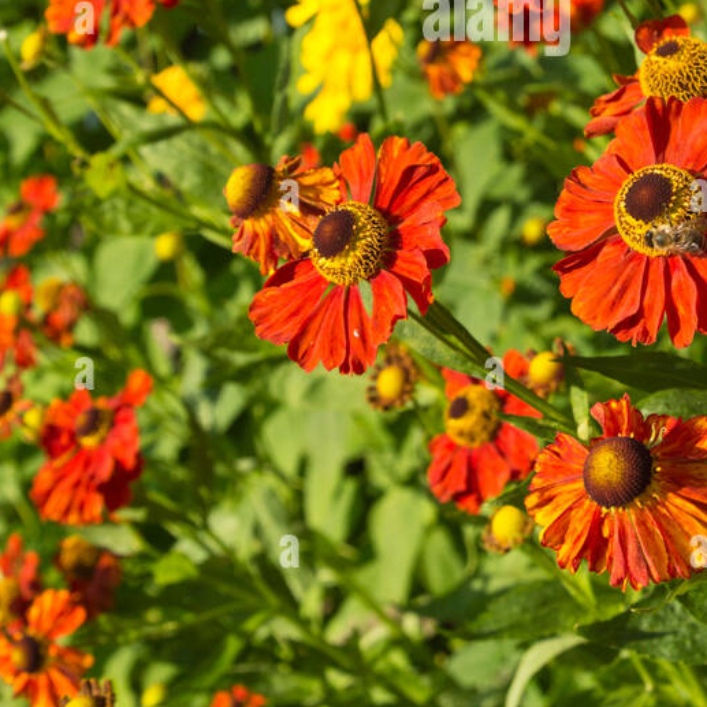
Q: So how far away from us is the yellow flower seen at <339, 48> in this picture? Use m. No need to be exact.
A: Roughly 0.79 m from the viewpoint.
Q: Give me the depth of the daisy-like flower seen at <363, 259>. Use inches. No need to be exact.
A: About 20 in from the camera.
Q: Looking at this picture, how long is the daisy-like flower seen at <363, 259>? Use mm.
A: 56 mm, roughly.
